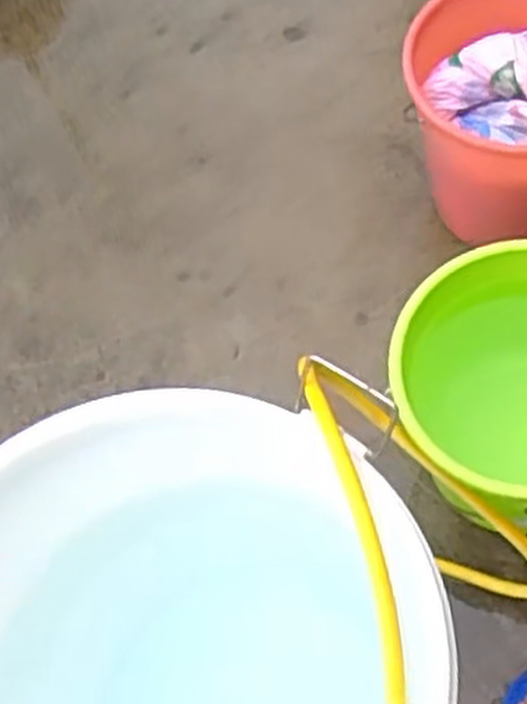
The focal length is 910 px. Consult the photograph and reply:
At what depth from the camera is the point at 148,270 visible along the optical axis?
1.61 m

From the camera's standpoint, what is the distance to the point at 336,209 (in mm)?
1617

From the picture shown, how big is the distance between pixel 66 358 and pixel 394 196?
24.58 inches

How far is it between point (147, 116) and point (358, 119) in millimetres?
389

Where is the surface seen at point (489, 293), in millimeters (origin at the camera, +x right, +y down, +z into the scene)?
(309, -79, 1218)

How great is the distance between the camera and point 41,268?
1.63m

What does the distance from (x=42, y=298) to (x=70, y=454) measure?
29.90 inches

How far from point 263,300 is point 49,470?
72.6cm

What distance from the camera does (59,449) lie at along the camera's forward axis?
89.1 cm

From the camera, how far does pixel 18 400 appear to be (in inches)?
60.97

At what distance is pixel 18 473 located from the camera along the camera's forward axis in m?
0.89

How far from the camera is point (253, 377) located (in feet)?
5.07

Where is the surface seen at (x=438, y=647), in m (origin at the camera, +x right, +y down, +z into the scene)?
(0.157, 0.266, 0.793)

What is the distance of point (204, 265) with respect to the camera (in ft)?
5.26

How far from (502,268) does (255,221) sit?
0.56 meters

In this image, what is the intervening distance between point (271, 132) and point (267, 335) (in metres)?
0.41

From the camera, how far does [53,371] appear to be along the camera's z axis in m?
1.57

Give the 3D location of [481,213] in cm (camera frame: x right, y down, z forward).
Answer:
(36.1, -22.6, 148.3)
